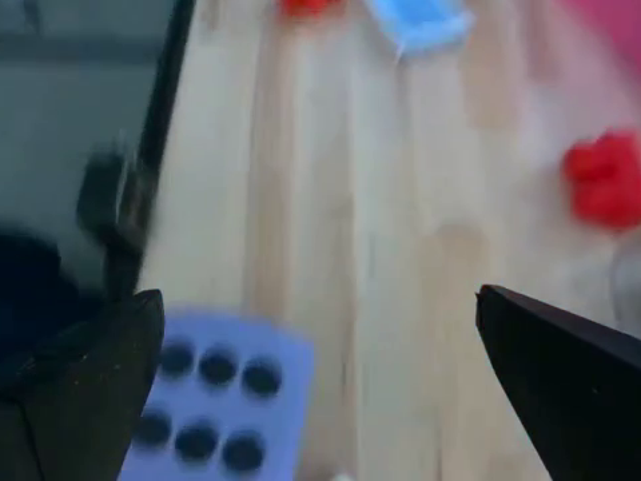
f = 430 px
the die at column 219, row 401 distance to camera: 181 mm
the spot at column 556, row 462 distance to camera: 86 mm
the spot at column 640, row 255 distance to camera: 304 mm
